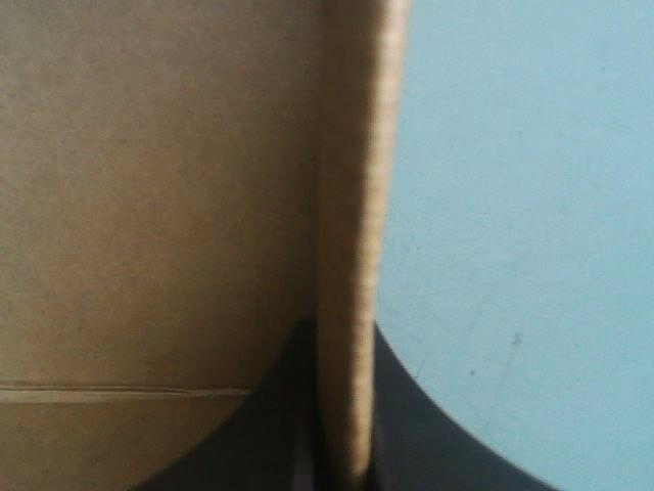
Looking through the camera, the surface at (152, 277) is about 17.8 cm away.
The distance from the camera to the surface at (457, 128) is 36.0 cm.
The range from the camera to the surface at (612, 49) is 38.8 cm.
